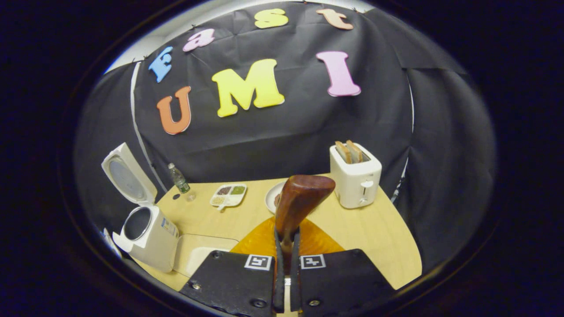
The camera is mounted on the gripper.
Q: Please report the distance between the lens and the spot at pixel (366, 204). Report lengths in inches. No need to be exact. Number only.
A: 15
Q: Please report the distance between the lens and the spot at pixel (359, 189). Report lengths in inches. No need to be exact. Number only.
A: 14
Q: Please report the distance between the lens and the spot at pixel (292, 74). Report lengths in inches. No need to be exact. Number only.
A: 23
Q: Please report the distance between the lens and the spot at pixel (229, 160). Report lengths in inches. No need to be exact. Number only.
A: 30
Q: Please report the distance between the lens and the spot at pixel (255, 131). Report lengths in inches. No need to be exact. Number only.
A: 27
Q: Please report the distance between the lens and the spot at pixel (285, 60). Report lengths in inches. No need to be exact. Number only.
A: 22
